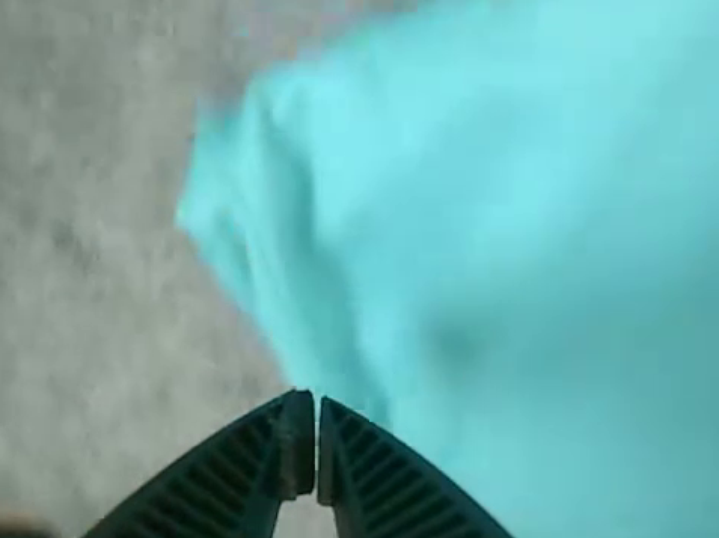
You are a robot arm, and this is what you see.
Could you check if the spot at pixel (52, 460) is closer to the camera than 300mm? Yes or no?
yes
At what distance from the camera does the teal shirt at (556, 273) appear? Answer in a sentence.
The teal shirt at (556, 273) has a depth from the camera of 171mm.
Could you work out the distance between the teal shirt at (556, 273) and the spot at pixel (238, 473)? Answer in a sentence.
The spot at pixel (238, 473) lies at a distance from the teal shirt at (556, 273) of about 100mm.
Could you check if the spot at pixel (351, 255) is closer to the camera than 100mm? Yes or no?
no
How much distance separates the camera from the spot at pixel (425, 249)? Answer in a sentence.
The image puts the spot at pixel (425, 249) at a depth of 171mm.
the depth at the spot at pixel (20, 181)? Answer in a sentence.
The camera is separated from the spot at pixel (20, 181) by 173mm.
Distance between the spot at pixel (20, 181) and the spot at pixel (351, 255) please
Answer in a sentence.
The segment joining the spot at pixel (20, 181) and the spot at pixel (351, 255) has a length of 86mm.
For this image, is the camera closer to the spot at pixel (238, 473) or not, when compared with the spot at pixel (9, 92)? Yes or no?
yes
